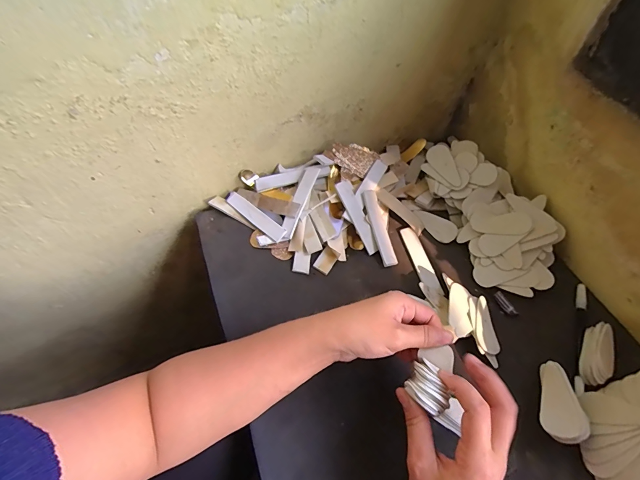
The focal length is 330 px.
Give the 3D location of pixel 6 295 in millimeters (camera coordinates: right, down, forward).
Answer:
(-448, 80, 493)

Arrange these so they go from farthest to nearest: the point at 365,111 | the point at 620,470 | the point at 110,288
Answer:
the point at 110,288 → the point at 365,111 → the point at 620,470

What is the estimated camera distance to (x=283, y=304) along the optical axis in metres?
0.387

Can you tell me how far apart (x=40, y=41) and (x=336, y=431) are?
1.435ft

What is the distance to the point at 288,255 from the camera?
441 millimetres

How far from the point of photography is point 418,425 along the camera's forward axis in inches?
10.53

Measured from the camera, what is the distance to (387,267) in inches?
17.27

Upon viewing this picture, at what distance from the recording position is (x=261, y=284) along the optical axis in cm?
40.6

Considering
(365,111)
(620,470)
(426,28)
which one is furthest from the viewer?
(365,111)

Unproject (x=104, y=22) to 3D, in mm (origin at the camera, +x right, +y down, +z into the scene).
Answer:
(-182, -185, 291)

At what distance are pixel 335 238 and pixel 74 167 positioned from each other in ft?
1.015

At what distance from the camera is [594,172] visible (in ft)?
1.247

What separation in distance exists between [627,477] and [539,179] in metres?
0.338

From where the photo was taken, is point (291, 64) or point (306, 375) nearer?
point (306, 375)

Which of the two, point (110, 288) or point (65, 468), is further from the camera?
point (110, 288)

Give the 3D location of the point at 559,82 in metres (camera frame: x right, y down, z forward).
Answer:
(0.283, -0.186, 0.385)

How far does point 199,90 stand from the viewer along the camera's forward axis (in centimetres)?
36.4

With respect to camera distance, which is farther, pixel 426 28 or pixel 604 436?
pixel 426 28

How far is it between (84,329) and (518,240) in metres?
0.737

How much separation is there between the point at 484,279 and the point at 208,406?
1.153 ft

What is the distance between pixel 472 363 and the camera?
0.275 m

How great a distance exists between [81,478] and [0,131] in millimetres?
312

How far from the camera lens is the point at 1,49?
28.1cm
